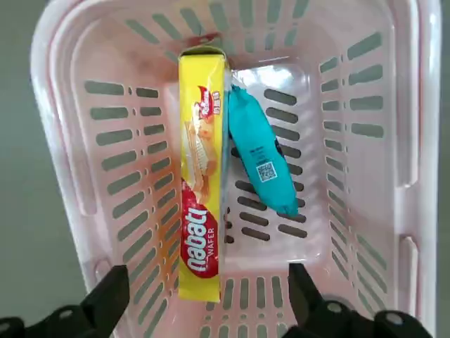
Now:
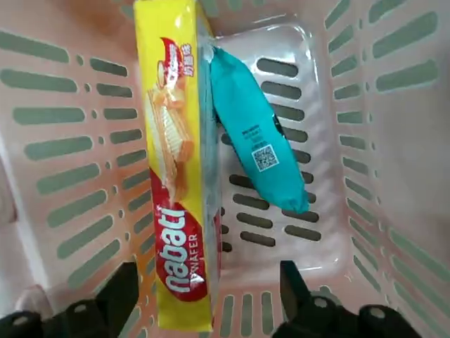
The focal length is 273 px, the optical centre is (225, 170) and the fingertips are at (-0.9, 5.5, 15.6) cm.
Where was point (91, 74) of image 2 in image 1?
[136, 100]
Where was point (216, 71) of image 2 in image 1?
[233, 103]
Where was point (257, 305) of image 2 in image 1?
[253, 287]
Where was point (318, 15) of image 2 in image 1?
[314, 61]
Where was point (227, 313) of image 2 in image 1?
[228, 292]
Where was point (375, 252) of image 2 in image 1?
[346, 249]
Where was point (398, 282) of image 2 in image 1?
[359, 270]
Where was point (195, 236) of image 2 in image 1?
[213, 229]
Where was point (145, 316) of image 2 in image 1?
[166, 289]
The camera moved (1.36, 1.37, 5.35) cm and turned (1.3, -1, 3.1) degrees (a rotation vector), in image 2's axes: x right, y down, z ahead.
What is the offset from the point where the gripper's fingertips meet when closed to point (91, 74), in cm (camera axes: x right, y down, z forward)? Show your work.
In image 1: (136, 100)
Lens distortion: small
Corrected for the turn = (136, 100) rotated by (-1.3, 1, -3.1) degrees = (138, 112)
Disparity in x = 138 - 91 = 47 px
Pixels from centre = 138 - 225 = -87 px
Depth = (focal length * move right - pixels from centre * move ahead) / disparity = (273 * 1.36 - (-87) * 5.35) / 47 = (371.28 - (-465.45)) / 47 = 836.73 / 47 = 17.8 cm
Right of the camera: about -8.9 cm
Down from the camera: about -6.3 cm
Offset = (right, down, depth) - fingertips = (-8.9, -6.3, 17.8) - (-0.9, 5.5, 15.6) = (-8.0, -11.8, 2.2) cm
Between the fingers? no
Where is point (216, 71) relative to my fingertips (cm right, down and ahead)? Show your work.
In image 1: (233, 103)
Lens distortion: small
Corrected for the turn = (233, 103) rotated by (-1.3, 1, -3.1) degrees = (234, 109)
Disparity in y = 109 - 71 = 38 px
Pixels from centre = 109 - 170 = -61 px
Depth = (focal length * move down - pixels from centre * move ahead) / disparity = (273 * 1.37 - (-61) * 5.35) / 38 = (374.01 - (-326.35)) / 38 = 700.36 / 38 = 18.4 cm
Right of the camera = (x - centre x) * depth / focal length = (216 - 225) * 18.4 / 273 = -0.6 cm
Down from the camera = (y - centre y) * depth / focal length = (71 - 170) * 18.4 / 273 = -6.7 cm
Offset = (right, down, depth) - fingertips = (-0.6, -6.7, 18.4) - (-0.9, 5.5, 15.6) = (0.3, -12.2, 2.8) cm
Between the fingers? no
